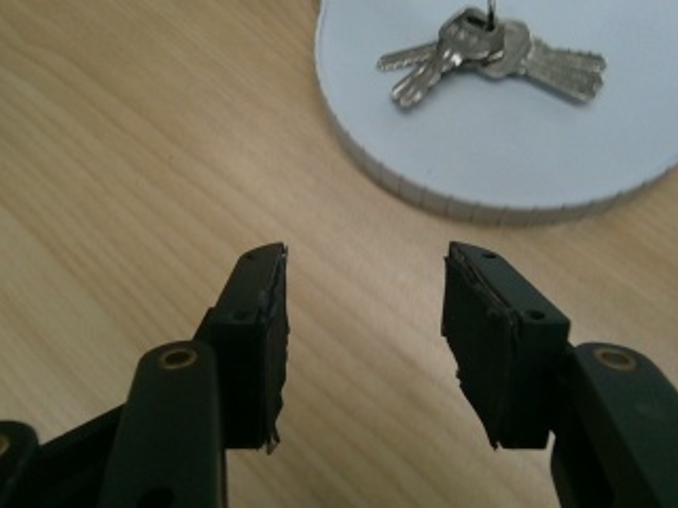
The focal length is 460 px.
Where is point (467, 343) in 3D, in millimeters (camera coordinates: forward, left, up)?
(91, -25, -18)

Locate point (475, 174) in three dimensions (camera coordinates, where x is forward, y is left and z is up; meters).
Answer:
(0.177, -0.052, 0.030)

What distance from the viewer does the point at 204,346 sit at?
7.2 centimetres

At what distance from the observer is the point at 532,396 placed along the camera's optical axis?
0.244 ft

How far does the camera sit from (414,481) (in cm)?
15.6

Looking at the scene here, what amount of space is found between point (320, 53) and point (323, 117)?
0.027 meters

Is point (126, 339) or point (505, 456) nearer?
point (505, 456)

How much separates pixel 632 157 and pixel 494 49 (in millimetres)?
67

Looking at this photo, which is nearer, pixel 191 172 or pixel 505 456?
pixel 505 456

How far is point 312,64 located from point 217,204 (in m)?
0.083

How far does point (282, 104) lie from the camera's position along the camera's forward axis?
0.701 ft

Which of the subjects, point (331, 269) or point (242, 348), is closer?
point (242, 348)

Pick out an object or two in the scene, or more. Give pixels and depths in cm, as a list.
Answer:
- tray (534, 159): 17.7 cm
- keys (494, 58): 18.8 cm

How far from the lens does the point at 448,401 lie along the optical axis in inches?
6.42

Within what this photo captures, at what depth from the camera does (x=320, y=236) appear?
189 mm

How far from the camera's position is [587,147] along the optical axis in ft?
0.579

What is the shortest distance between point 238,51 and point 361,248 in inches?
4.84

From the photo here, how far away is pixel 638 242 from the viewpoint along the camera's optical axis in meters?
0.173
